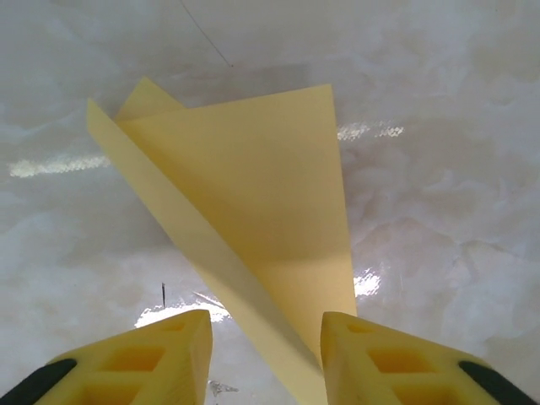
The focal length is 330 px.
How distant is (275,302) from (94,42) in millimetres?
109

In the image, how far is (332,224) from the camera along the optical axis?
0.12 m

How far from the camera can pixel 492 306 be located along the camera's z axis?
144 millimetres

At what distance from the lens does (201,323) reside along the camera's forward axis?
8.2 centimetres

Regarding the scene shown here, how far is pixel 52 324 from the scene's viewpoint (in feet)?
0.41

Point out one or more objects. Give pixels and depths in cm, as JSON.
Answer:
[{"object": "paper plane", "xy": [253, 195], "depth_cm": 11.9}]

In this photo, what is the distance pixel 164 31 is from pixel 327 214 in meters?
0.08

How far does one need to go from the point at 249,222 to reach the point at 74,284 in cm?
7.0

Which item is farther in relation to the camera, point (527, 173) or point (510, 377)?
point (510, 377)

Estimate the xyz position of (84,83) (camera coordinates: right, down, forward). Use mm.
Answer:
(-58, -39, 107)

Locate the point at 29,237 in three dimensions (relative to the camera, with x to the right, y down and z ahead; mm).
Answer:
(-84, 11, 117)

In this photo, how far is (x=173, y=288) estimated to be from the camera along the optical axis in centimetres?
12.7

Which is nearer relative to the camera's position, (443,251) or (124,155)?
(124,155)

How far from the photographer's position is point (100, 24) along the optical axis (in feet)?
0.34

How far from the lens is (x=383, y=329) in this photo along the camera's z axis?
0.08 meters

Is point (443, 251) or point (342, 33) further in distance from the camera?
point (443, 251)

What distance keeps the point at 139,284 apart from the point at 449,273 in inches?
4.94

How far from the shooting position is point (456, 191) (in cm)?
12.9
